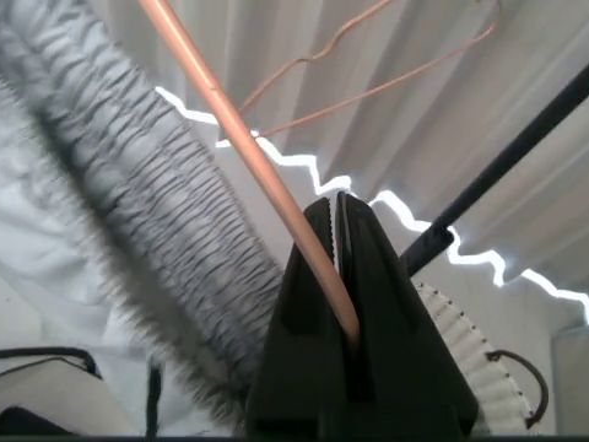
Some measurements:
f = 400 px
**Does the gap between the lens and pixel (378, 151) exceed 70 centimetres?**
Yes.

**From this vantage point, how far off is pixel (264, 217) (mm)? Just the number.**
1364

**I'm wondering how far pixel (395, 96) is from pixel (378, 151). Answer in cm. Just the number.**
21.7

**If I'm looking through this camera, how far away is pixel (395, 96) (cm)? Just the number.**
114.2

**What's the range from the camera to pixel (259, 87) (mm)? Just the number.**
1321

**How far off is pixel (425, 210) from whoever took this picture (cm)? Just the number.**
144.5

